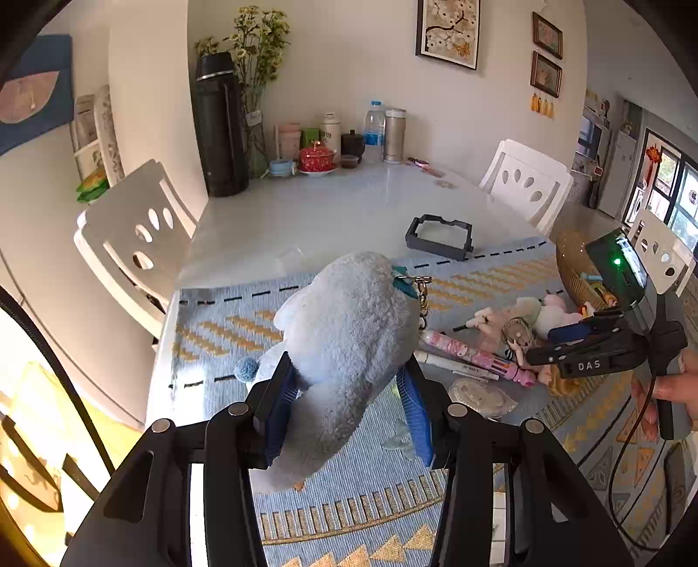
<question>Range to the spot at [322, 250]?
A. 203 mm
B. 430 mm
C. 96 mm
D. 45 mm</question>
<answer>B. 430 mm</answer>
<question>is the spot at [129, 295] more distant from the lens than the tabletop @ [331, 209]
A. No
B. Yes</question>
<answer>A. No</answer>
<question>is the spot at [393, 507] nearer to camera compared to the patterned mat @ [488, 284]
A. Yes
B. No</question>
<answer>A. Yes</answer>
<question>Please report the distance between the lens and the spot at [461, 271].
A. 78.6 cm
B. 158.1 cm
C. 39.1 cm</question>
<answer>C. 39.1 cm</answer>
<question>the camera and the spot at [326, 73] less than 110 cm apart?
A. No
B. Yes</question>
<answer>B. Yes</answer>
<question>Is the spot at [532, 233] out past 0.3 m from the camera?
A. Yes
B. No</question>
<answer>A. Yes</answer>
